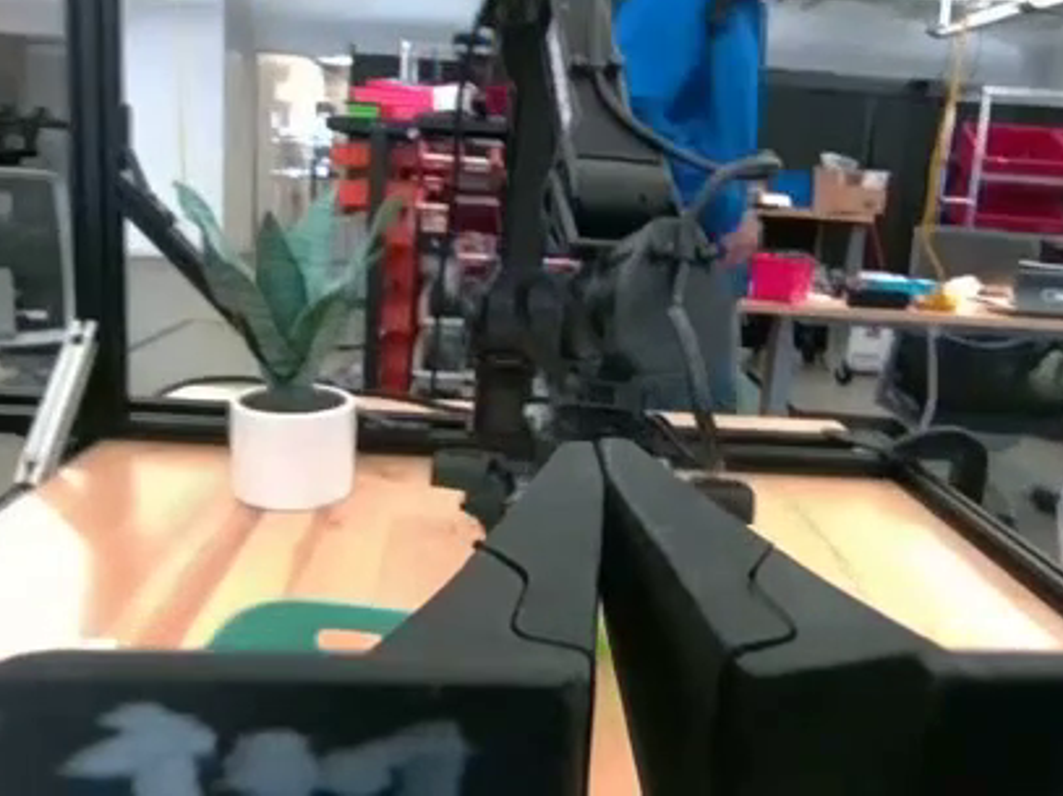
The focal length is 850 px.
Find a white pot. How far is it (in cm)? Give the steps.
Location: (288, 444)
Opposite edges: (231, 448), (353, 448)
Size in the image = 353 - 231 = 122 px
True size ≈ 9.2 cm
Depth = focal length * true size / size in the image = 850 * 9.2 / 122 = 64.1 cm
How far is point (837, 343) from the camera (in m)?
3.714
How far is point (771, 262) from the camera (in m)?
2.421
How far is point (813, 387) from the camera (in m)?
3.539
